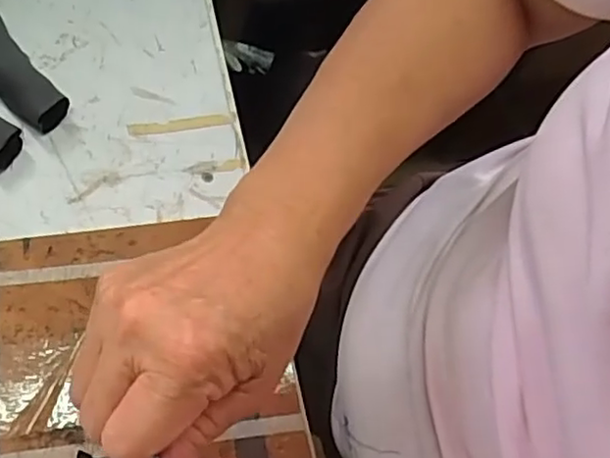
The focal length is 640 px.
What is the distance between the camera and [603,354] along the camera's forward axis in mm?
248

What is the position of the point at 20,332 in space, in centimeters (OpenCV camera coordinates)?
(-17.5, 6.4, 36.4)

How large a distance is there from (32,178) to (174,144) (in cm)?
10.4

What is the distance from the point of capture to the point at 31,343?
1.195 feet

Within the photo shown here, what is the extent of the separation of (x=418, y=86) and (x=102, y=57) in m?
0.270

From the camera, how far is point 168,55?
0.473 m

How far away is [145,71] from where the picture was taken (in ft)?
1.526

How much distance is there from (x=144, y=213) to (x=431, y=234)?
18.3cm

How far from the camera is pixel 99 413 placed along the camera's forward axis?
213 mm

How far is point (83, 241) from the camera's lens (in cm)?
39.5

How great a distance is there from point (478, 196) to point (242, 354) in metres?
0.237

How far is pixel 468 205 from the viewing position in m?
0.411

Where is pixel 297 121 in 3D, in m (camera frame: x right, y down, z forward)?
(-0.006, -0.049, 0.291)

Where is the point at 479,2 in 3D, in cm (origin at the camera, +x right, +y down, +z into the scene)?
(7.4, -10.4, 31.1)

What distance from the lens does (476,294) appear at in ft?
1.108

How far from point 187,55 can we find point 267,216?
266 millimetres

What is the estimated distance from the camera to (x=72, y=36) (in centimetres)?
46.1

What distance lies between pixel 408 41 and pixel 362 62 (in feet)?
0.071
